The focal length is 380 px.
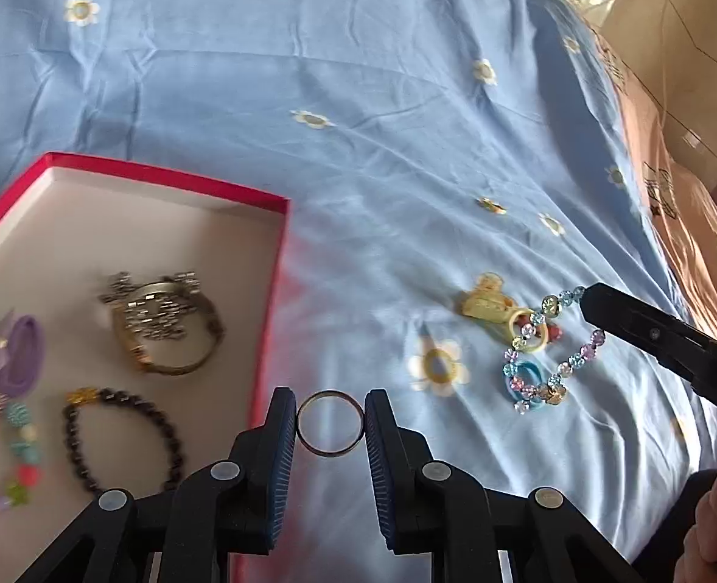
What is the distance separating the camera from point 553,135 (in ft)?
1.93

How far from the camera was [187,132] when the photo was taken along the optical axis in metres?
0.30

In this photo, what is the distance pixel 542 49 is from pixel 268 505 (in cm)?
83.4

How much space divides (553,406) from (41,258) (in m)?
0.37

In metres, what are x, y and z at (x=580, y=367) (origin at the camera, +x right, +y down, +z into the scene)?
(0.195, 0.064, 0.282)

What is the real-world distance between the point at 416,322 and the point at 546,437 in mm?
125

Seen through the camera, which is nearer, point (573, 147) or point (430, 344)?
point (430, 344)

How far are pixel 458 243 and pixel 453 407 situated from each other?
157 millimetres

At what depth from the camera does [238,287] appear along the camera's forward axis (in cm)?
22.8

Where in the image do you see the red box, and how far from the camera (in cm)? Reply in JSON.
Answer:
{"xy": [164, 173], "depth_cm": 24.0}

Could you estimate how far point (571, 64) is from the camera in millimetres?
564

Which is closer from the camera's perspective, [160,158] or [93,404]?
[93,404]

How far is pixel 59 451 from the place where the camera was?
0.405 ft

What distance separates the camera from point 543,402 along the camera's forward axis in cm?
24.1

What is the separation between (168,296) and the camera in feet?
0.66

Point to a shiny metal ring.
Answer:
[330, 423]

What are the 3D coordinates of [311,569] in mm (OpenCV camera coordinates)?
(-18, 122, 131)

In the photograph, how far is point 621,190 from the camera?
21.81 inches

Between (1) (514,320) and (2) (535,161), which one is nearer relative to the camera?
(1) (514,320)
